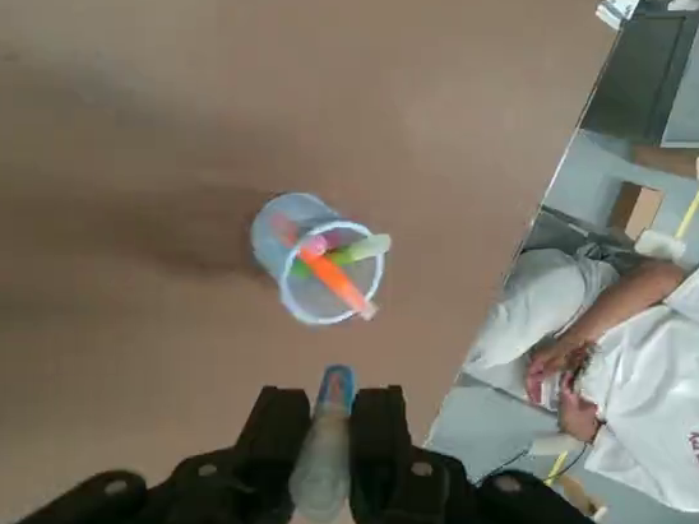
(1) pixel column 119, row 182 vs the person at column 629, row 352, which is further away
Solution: The person at column 629, row 352
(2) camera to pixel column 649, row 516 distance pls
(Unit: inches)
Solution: 117.1 inches
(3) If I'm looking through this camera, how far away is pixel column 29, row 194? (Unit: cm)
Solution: 36.3 centimeters
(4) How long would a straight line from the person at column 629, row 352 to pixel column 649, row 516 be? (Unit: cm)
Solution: 276.0 centimeters
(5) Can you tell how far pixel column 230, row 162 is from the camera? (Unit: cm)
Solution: 41.9 centimeters
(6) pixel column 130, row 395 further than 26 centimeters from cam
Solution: Yep
